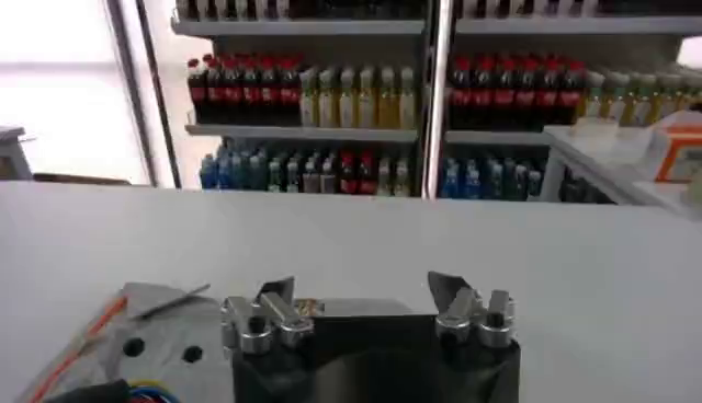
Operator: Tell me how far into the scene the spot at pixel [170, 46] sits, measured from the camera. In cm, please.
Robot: About 192.8 cm.
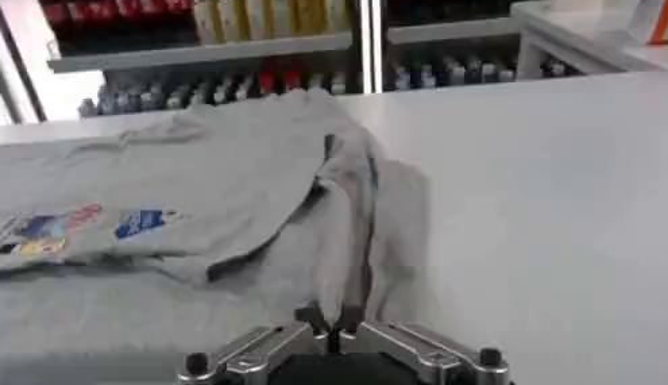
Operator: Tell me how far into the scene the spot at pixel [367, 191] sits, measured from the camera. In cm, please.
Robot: About 32.0 cm.
